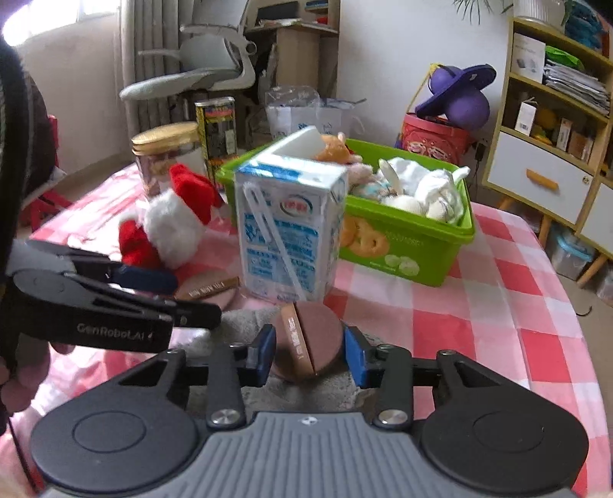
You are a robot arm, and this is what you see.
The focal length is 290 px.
Input: how far away is pixel column 372, row 136 from the camera in this shot
(Unit: millimetres) Format: JSON
Output: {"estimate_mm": 1230}
Input: How far is pixel column 199, row 277 from where the picture was taken? (Unit: millimetres) Format: JSON
Output: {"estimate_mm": 226}
Input: Straight-line distance, the milk carton @ column 287, row 234 to the table @ column 494, row 307? (Unit: millimetres) Format: JSON
Output: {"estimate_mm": 197}
Input: From the camera's point of view, how much farther is the green bin @ column 406, row 245 than the milk carton @ column 287, row 234? (Unit: millimetres) Format: JSON
Output: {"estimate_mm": 52}
Input: please estimate depth for the table @ column 494, row 307
(Unit: millimetres) Format: JSON
Output: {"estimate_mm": 220}
